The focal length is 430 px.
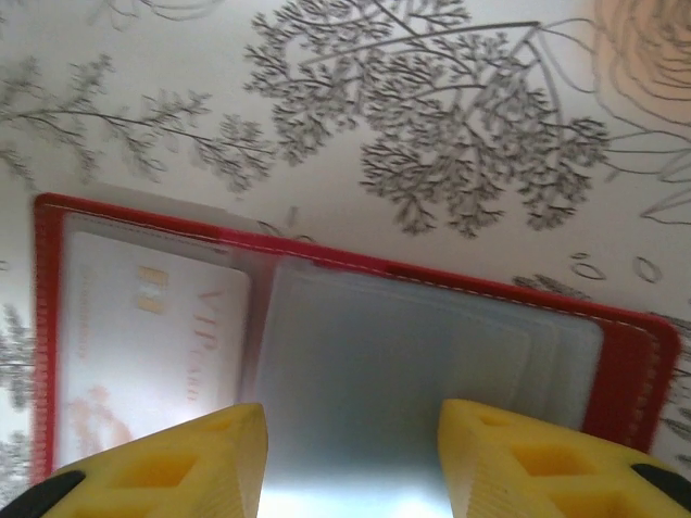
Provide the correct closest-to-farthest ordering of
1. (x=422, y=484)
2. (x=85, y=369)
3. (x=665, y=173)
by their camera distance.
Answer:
(x=665, y=173) → (x=422, y=484) → (x=85, y=369)

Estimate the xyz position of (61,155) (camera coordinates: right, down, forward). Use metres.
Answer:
(-0.082, -0.030, 0.122)

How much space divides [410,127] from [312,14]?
0.112 feet

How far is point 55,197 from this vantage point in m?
0.124

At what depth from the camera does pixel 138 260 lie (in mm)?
110

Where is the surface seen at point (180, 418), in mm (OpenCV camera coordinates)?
(-43, 42, 111)

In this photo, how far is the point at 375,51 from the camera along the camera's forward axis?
0.091 m

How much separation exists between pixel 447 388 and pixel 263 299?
0.047 metres

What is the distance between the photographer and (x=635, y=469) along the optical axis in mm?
61

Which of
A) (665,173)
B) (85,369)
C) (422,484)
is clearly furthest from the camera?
(85,369)

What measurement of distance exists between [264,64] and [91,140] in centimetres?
5.7

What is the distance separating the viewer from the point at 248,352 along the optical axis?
0.105m

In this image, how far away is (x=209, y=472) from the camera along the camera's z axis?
6.3cm

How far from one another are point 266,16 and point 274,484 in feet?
0.373

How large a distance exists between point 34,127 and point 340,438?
0.124 metres

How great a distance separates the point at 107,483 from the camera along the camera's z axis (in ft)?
0.200

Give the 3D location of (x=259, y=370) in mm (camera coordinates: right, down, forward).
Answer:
(-21, 27, 104)

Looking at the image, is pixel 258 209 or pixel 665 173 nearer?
pixel 665 173

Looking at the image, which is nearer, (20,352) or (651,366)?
(651,366)

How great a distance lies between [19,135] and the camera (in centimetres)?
12.6

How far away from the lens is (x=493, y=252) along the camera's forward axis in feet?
0.294

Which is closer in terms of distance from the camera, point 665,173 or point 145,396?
point 665,173

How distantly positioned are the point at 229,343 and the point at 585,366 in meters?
0.080
